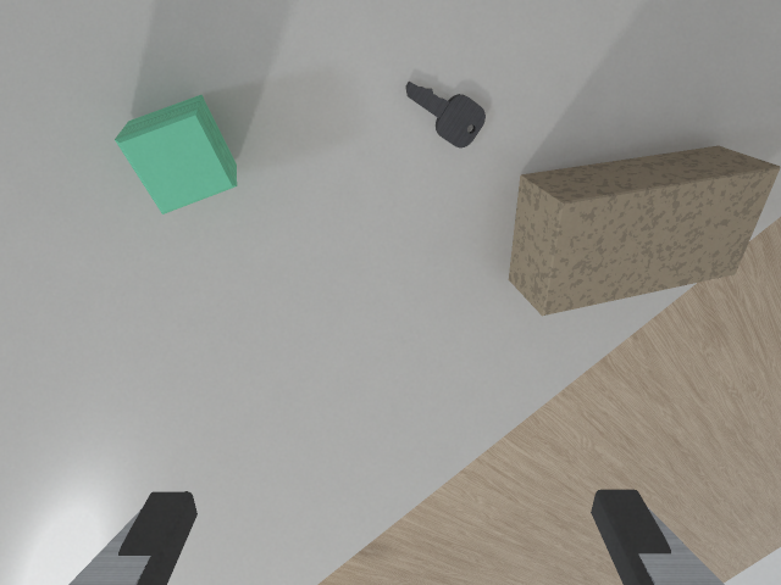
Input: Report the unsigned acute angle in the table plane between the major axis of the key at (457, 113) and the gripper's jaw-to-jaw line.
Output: approx. 34°
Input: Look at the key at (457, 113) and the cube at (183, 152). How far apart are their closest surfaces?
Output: approx. 7.8 cm
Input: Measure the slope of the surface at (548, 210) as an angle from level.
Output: approx. 90°
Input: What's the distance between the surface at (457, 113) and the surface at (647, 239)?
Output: approx. 11.3 cm
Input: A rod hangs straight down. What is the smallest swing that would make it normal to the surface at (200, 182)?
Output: approx. 0°
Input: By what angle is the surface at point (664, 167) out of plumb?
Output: approx. 0°
